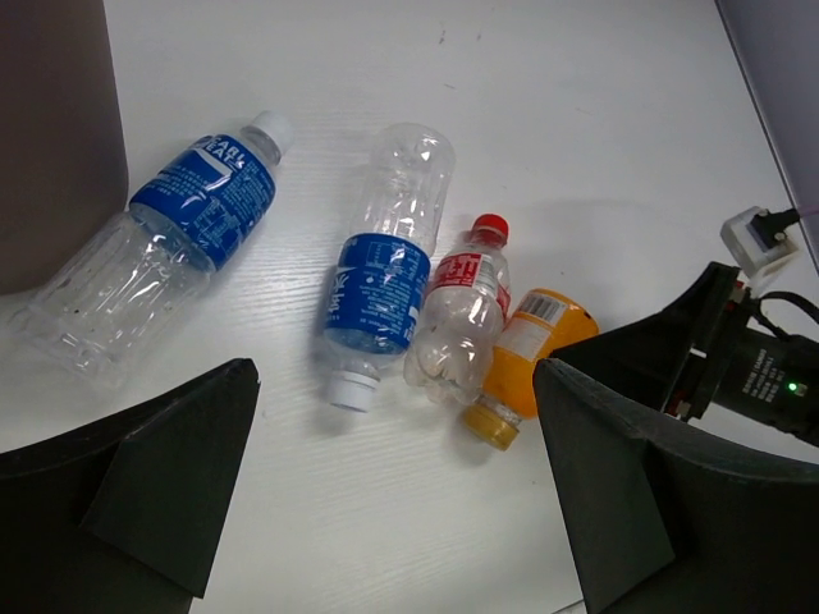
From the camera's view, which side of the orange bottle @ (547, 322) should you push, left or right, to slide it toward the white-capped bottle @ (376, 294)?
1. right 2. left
1
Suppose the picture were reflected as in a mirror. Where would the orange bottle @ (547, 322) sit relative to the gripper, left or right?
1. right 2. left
2
